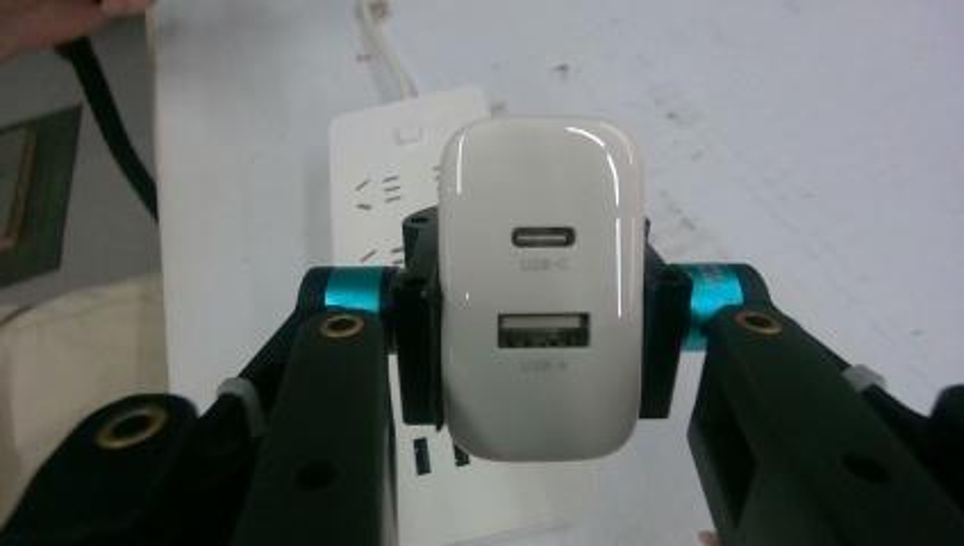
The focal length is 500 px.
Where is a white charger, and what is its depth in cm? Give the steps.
Pixel: (539, 192)
Edges: (542, 119), (542, 460)
Apparent size = 460 − 119 = 341 px
Physical size ≈ 6.1 cm
Distance from the camera = focal length × physical size ÷ apparent size = 500 × 6.1 ÷ 341 = 8.9 cm
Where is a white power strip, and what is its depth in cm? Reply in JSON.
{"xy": [469, 499], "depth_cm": 16.5}
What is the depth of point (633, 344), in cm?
8.8
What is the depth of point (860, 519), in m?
0.046
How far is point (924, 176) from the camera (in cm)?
23.8
